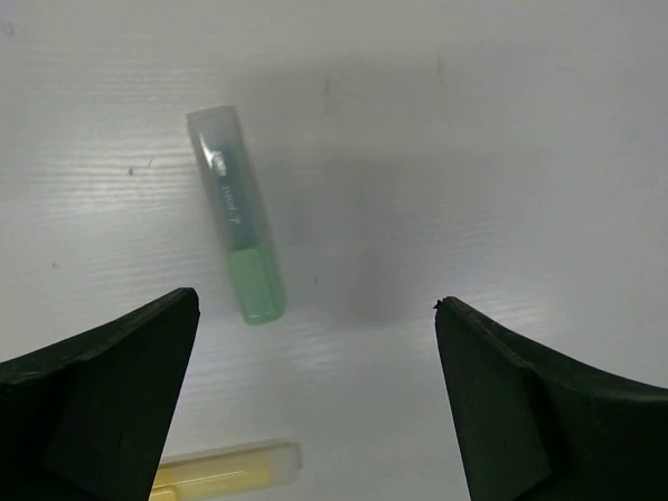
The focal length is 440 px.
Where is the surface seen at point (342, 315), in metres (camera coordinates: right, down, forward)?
(0.005, 0.039, 0.260)

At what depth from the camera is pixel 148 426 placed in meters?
0.112

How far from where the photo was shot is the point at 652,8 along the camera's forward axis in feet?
0.801

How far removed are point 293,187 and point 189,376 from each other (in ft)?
0.411

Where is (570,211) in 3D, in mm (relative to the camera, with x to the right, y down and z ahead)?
(144, -24, 267)

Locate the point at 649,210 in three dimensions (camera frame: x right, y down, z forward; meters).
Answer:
(0.199, -0.025, 0.275)

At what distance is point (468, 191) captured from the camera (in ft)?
0.832

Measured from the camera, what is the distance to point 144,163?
0.223 m

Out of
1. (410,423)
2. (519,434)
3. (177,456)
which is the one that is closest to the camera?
(519,434)

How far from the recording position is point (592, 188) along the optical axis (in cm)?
26.5

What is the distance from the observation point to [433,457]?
296 millimetres

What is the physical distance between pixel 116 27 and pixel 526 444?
23.5 cm

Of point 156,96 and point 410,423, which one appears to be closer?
point 156,96

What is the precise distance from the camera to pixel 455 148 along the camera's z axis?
24.6 centimetres

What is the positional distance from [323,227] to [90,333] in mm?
156

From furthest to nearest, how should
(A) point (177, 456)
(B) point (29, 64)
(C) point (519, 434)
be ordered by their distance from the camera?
(A) point (177, 456) → (B) point (29, 64) → (C) point (519, 434)

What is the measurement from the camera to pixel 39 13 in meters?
0.201

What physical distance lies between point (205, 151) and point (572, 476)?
20.9 centimetres

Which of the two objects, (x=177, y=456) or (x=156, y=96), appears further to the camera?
(x=177, y=456)

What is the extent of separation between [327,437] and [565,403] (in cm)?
23.6

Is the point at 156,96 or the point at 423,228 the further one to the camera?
the point at 423,228

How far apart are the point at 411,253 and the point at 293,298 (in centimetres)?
7.3

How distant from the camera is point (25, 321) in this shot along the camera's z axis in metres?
0.232
